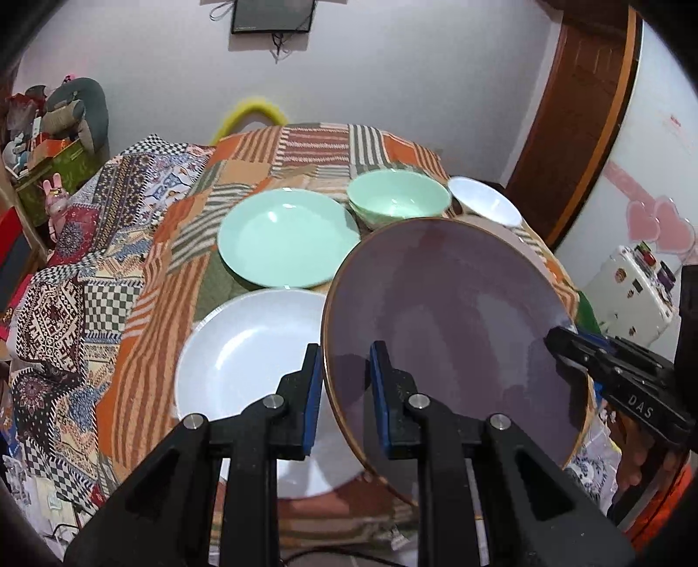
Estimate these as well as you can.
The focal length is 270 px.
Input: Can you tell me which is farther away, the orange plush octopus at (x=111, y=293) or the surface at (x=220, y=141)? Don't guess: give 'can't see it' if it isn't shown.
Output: can't see it
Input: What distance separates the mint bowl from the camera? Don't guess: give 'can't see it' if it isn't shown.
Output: Close to 388 mm.
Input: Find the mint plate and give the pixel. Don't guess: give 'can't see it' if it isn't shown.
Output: (x=287, y=237)
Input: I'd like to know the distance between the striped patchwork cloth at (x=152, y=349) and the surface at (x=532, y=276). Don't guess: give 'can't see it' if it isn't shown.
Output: Estimated: 387 mm.
